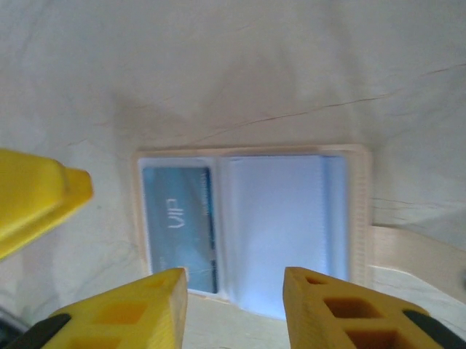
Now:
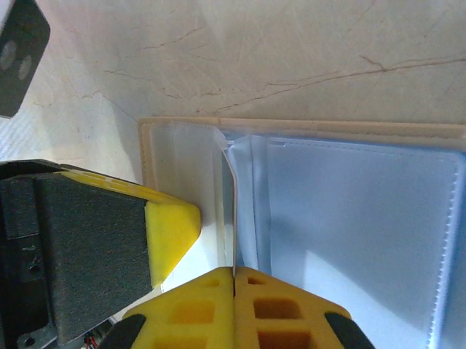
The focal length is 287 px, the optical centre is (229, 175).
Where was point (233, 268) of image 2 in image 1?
on the gripper
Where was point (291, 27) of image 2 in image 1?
[226, 98]
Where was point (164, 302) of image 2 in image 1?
on the gripper
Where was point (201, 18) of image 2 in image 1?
[172, 92]
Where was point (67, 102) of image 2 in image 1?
[50, 149]
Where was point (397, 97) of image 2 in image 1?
[279, 131]
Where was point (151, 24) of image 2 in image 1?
[137, 94]
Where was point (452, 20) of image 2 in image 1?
[294, 97]
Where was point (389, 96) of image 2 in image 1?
[275, 130]
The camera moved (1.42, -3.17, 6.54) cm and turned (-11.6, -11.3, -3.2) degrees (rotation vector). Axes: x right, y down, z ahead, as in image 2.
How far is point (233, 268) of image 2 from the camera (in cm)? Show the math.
In image 1: it moves with the camera, so can't triangulate
Depth: about 8.7 cm
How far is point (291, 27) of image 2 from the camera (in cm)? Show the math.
In image 1: (226, 98)
Lens distortion: small
Without the rotation = (226, 98) rotated by (11.6, 11.3, 3.2) degrees = (292, 30)
Disparity in y = 30 - 27 = 3 px, too small to triangulate
Depth: about 9.0 cm
